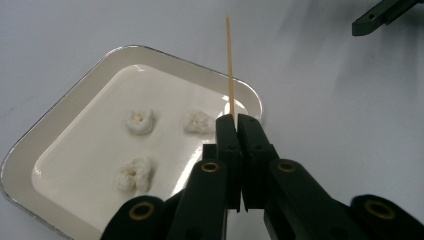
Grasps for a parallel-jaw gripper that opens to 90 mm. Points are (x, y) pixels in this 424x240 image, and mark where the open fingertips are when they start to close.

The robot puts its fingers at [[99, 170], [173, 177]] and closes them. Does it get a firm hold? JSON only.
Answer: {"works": true}

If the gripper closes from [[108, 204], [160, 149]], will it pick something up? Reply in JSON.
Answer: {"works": true}

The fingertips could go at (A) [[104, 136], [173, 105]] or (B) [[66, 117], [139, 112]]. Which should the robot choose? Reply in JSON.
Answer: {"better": "A", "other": "finger_hits_object"}

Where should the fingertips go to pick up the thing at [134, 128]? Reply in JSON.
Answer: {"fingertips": [[116, 137], [166, 109]]}

